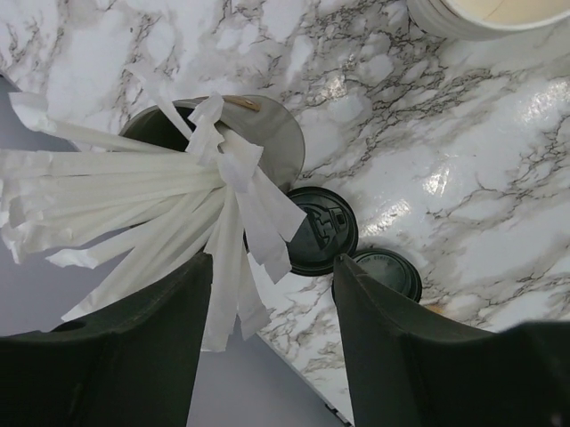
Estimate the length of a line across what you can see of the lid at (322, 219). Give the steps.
True size ≈ 8.9 cm
Endpoints: (322, 189), (322, 274)
Size in pixels = 274 - 189 = 85 px
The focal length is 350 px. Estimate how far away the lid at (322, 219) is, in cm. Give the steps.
Depth = focal length × true size / size in pixels = 350 × 8.9 / 85 = 36.6 cm
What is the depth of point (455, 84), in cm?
30.3
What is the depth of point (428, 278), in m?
0.37
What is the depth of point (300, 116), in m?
0.34
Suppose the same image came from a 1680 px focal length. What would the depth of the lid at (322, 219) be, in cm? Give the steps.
Depth = focal length × true size / size in pixels = 1680 × 8.9 / 85 = 175.9 cm
